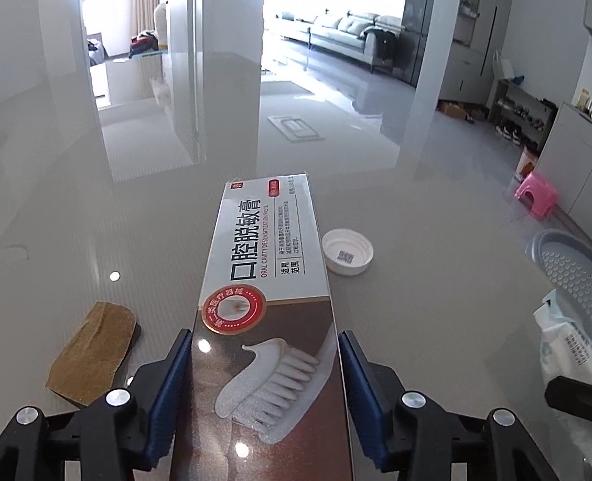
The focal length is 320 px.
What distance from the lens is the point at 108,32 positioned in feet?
12.523

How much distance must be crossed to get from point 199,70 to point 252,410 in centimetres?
76.4

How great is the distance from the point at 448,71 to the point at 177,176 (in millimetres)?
3677

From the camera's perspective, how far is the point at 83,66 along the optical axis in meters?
1.506

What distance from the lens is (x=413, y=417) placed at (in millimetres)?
69

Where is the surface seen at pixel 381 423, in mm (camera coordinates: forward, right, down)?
(70, 22, 45)

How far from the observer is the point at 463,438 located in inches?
2.49

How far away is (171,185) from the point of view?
0.991 ft

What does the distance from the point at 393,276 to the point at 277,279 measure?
0.145 meters

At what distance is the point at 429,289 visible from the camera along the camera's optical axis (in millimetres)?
238

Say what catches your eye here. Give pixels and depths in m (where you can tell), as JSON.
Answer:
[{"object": "pink stool", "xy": [536, 193], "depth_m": 1.833}, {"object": "long toothpaste box", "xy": [266, 324], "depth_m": 0.110}, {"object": "brown cardboard scrap", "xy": [93, 355], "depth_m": 0.154}, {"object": "white bottle cap", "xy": [347, 252], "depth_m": 0.249}, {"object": "basket", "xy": [581, 282]}, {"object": "grey table", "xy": [3, 366], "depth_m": 0.138}]

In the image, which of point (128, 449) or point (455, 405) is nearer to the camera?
point (128, 449)

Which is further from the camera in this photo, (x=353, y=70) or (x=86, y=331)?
(x=353, y=70)

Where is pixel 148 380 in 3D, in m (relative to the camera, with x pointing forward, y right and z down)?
(0.079, -0.042, 0.040)

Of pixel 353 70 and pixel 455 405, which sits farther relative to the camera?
pixel 353 70

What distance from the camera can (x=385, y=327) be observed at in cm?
20.8

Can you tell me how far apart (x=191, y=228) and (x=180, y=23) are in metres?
2.545

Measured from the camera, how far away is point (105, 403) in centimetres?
6.5
